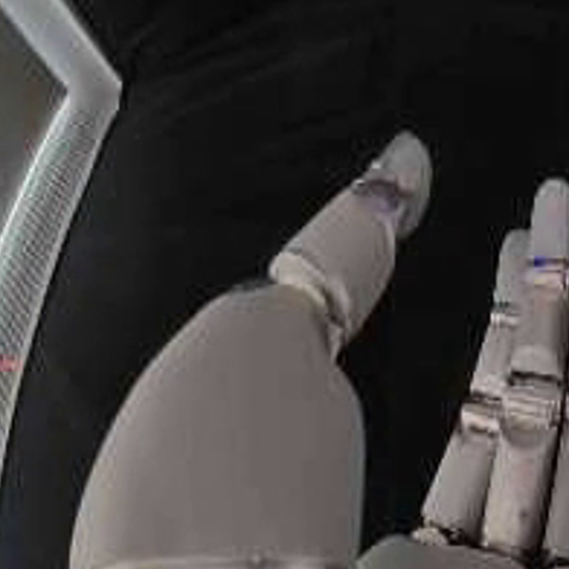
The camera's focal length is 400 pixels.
> how far away is point (x=132, y=320) from the camera in this shot
35.1 inches
> Is point (x=164, y=204) nearer than 19 inches to the camera or not? Reply YES or NO.
NO
> Say which is nearer to the lens: point (x=364, y=24) or point (x=74, y=338).
Point (x=364, y=24)
> Which one is deeper in the image, point (x=210, y=216) or point (x=149, y=155)?
Point (x=149, y=155)
> Give me the depth of point (x=146, y=85).
48.1 inches
